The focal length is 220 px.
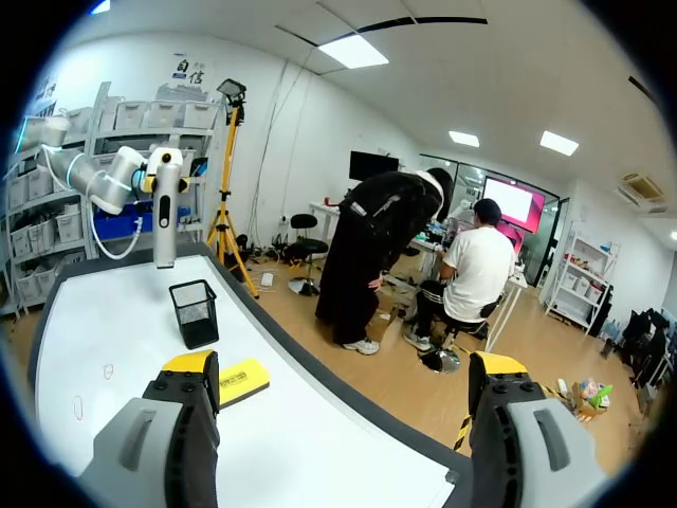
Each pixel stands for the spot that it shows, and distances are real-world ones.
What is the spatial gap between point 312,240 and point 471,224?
146.7 cm

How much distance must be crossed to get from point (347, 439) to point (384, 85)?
3.791 m

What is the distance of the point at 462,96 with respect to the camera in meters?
2.208

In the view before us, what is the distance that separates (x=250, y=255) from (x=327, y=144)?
6.609 feet

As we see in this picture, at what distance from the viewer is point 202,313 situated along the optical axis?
319 millimetres

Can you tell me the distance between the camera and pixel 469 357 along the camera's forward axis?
1.554 meters

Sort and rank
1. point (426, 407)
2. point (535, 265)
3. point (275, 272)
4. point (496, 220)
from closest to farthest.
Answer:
point (426, 407) < point (496, 220) < point (275, 272) < point (535, 265)

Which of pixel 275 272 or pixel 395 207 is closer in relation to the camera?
pixel 395 207

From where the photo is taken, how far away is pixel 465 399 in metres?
1.120

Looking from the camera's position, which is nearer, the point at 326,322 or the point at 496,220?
the point at 496,220

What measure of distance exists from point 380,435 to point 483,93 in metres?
3.438

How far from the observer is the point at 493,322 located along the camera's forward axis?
2.190 metres

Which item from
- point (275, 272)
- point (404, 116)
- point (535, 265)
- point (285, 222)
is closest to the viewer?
point (275, 272)

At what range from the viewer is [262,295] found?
192.8 centimetres

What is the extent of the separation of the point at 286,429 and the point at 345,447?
84mm

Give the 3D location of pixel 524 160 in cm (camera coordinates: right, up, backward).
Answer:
(394.6, 216.4, -333.5)

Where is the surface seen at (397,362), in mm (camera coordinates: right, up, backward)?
(379, -739, -1445)

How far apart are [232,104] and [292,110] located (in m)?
1.365

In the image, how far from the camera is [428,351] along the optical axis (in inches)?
60.52

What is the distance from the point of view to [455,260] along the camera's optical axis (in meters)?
1.244

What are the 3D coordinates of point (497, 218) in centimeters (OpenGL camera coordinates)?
(98.9, 26.1, -117.6)

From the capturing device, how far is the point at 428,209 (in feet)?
3.735
